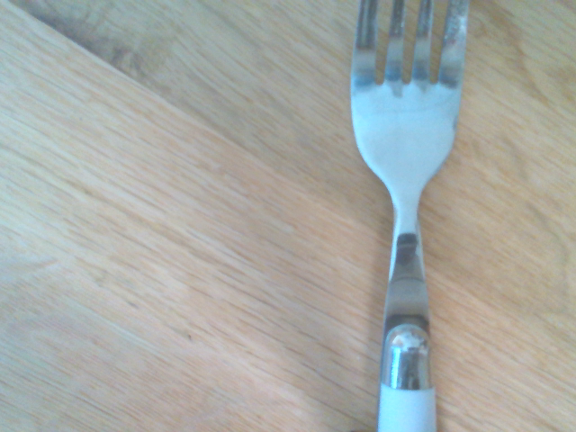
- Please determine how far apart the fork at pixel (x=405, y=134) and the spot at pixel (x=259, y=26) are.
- approx. 1.8 inches
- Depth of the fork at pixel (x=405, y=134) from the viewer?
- approx. 5.2 inches
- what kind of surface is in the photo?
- light wood with visible grain
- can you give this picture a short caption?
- a fork with a white handle on a wooden surface
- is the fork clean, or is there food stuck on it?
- no food on it that i can see
